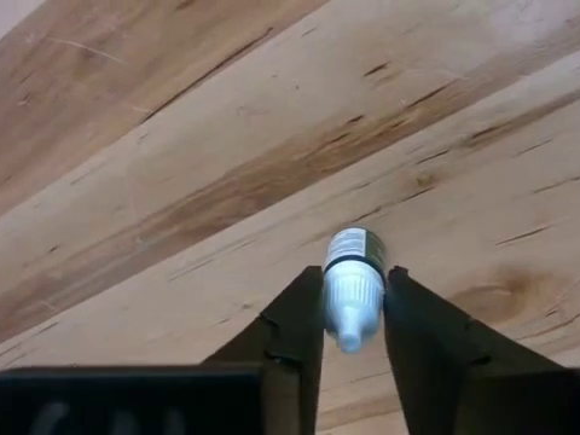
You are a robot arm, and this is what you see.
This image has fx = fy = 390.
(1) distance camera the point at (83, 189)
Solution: ~14.7 cm
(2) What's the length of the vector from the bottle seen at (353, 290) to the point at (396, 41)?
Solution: ~7.1 cm
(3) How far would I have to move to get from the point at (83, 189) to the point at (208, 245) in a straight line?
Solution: ~4.9 cm
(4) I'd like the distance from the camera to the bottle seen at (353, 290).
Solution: ~9.7 cm
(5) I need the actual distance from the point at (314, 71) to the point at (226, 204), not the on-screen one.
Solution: ~5.3 cm
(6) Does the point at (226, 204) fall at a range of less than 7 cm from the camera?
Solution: no
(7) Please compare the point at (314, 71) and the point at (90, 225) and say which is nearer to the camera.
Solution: the point at (314, 71)
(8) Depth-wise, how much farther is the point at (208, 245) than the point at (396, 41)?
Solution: ~3.6 cm
